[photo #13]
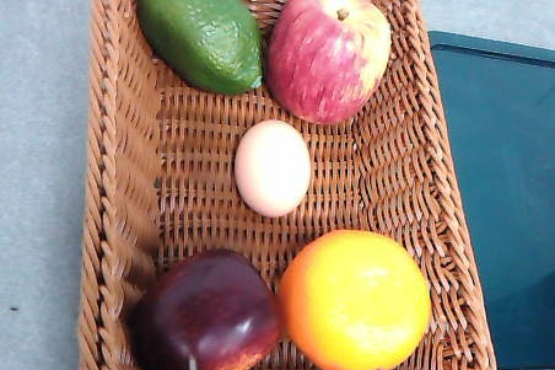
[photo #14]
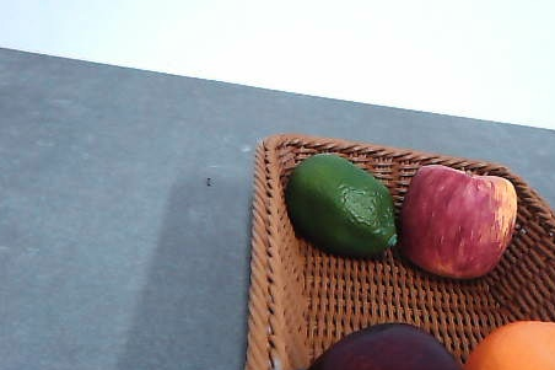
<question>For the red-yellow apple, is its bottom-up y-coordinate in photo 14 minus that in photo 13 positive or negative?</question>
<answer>Negative.</answer>
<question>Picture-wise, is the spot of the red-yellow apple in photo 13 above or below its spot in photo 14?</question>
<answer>Above.</answer>
